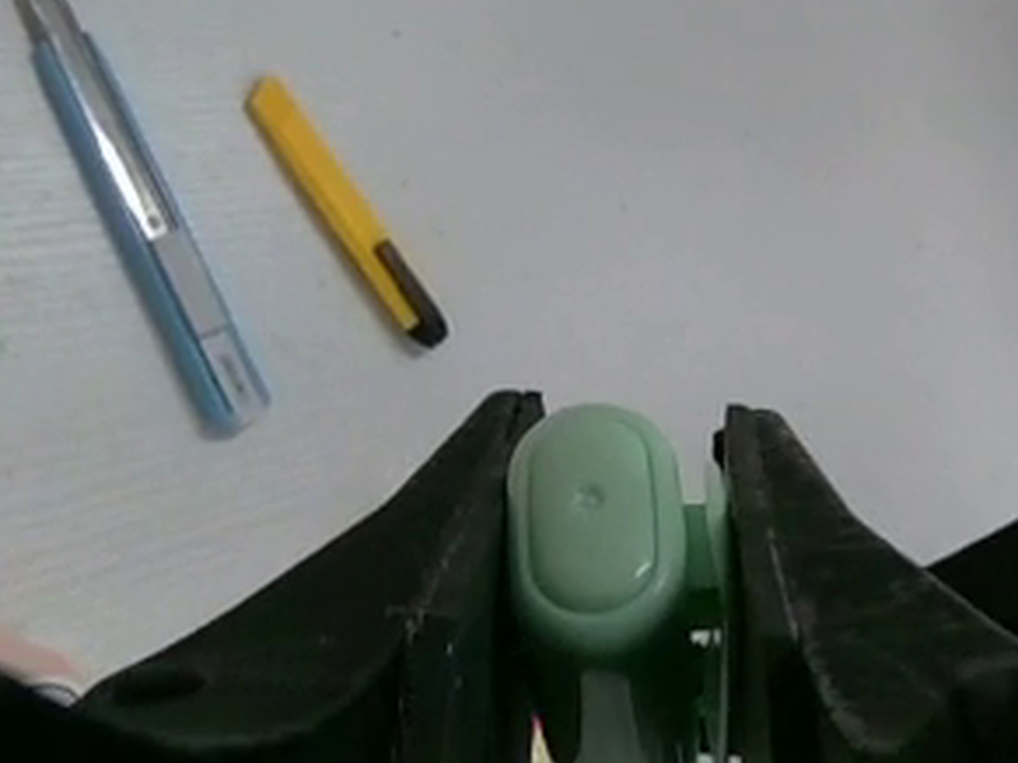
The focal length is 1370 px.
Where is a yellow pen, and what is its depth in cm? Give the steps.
Position in the image: (302, 152)
Edges: (255, 86), (435, 340)
Span in pixels = √((435 − 255)² + (340 − 86)²) = 311 px
True span ≈ 10.0 cm
Distance = focal length × true span ÷ span in pixels = 1370 × 10.0 ÷ 311 = 44.1 cm
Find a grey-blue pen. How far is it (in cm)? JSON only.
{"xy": [120, 173], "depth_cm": 39.6}
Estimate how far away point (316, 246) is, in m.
0.443
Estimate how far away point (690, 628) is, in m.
0.114
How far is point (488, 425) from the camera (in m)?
0.133
